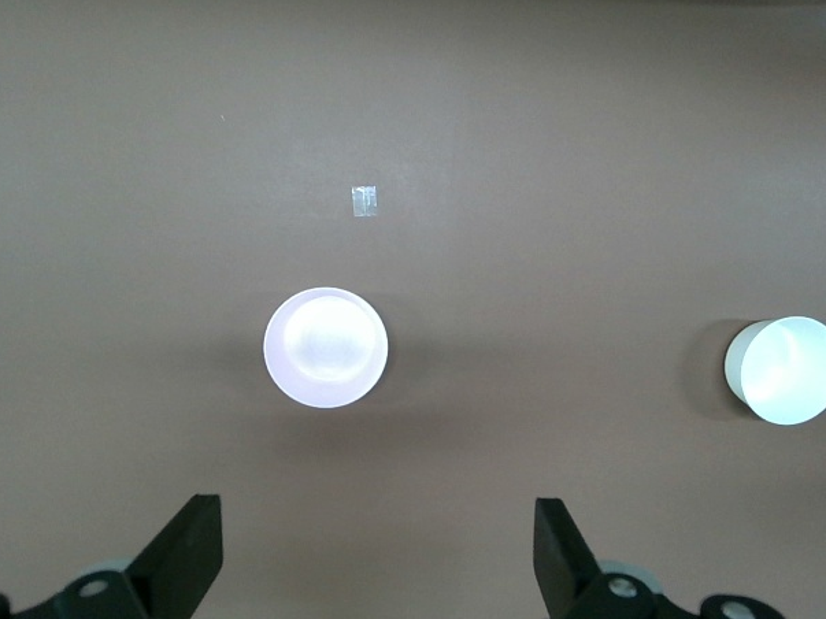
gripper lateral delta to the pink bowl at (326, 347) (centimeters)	left by 8.2
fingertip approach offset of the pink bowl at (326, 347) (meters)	0.394
